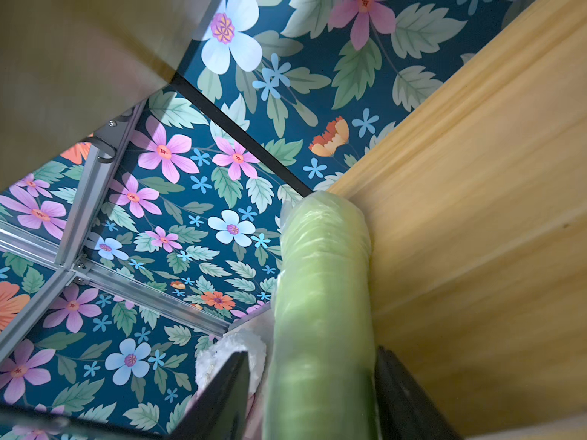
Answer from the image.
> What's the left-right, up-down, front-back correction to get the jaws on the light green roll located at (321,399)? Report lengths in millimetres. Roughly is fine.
right: 5; down: 1; back: 11
